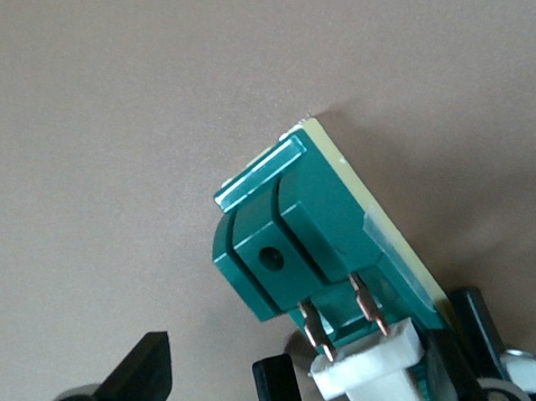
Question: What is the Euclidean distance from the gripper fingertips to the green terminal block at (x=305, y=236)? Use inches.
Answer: 2.1 inches.

